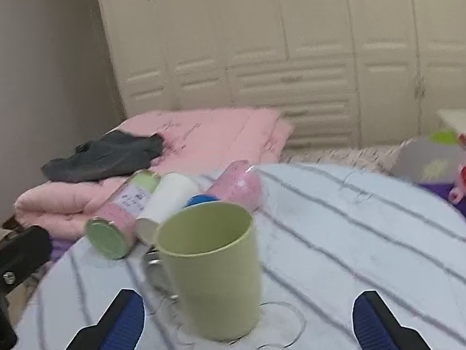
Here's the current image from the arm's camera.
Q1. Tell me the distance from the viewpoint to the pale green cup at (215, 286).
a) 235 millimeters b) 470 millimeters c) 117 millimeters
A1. a

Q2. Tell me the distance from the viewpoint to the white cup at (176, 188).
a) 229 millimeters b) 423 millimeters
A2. b

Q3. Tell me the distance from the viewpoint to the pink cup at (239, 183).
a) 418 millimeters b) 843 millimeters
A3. a

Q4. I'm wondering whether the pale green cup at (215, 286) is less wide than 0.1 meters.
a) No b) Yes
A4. b

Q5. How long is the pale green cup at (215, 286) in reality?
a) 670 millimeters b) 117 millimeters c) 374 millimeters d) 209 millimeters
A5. b

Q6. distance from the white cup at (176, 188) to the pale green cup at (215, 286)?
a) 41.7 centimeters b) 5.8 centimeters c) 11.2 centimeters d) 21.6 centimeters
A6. d

